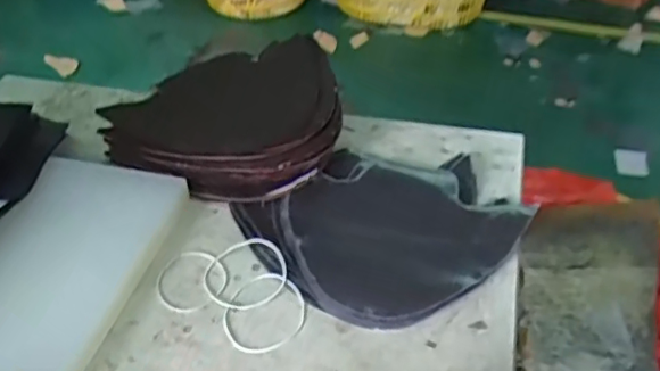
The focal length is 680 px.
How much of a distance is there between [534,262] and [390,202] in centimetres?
64.1

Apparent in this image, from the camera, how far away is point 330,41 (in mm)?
2227

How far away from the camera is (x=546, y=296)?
103.0cm

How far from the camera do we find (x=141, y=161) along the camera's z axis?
1.855 feet

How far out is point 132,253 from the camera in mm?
508

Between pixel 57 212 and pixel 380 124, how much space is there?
0.30 meters

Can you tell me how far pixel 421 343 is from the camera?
455mm

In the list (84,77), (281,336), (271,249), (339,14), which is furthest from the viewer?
(339,14)

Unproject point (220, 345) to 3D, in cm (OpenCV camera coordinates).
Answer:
(-7.5, 10.9, 46.0)

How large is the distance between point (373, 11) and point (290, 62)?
193.5cm

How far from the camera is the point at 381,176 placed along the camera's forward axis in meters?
0.58

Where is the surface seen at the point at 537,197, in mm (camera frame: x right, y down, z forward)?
(375, 22, 1224)

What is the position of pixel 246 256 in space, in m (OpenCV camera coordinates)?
(-0.064, 0.054, 0.516)

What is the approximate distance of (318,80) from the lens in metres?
0.58

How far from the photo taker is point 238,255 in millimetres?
518

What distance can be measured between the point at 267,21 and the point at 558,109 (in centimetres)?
116.3

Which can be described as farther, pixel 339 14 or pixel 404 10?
pixel 339 14

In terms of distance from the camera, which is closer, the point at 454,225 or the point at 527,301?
the point at 454,225

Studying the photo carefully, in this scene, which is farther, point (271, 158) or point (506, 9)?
point (506, 9)

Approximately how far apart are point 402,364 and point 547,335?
583 millimetres

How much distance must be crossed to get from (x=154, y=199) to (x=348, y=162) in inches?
6.72

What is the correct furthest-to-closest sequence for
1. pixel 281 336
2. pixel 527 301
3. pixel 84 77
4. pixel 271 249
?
pixel 84 77 > pixel 527 301 > pixel 271 249 > pixel 281 336

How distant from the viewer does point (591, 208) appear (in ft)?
3.83
